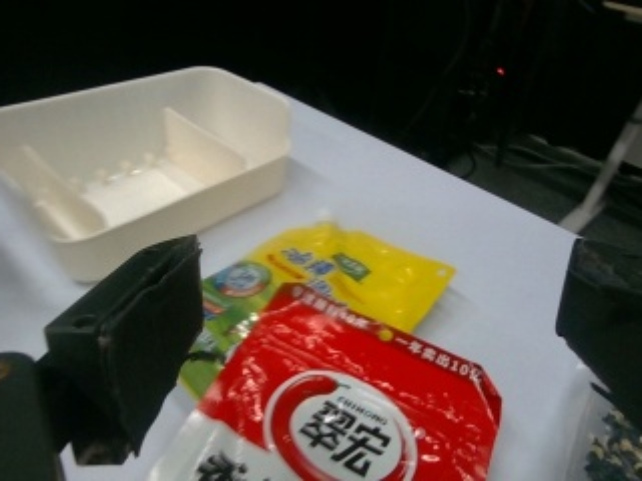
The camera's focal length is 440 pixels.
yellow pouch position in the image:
(344, 267)
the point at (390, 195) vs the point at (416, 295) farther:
The point at (390, 195)
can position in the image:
Not in the image
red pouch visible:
Yes
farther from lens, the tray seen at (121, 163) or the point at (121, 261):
The tray seen at (121, 163)
